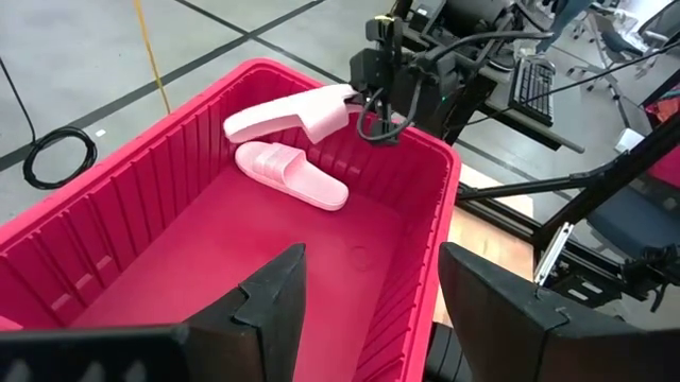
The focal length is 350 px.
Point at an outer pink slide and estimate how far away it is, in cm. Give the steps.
Location: (272, 162)
Edges: (238, 148), (348, 195)
Size in pixels = √((348 - 238)² + (195 - 148)²) = 120 px
True size ≈ 23.8 cm
Depth = focal length · true size / size in pixels = 350 · 23.8 / 120 = 69.4 cm
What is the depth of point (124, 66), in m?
2.102
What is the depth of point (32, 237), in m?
0.337
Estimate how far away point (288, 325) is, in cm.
7.7
